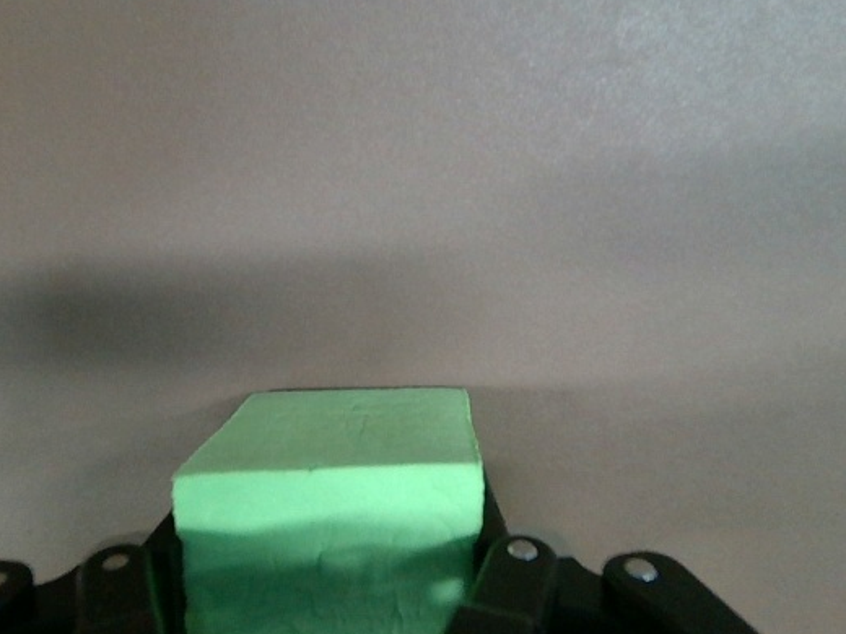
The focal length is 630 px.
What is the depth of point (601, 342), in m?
0.170
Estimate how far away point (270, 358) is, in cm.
17.7
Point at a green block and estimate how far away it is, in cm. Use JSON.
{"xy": [327, 508], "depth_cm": 11.9}
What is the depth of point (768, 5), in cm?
15.4
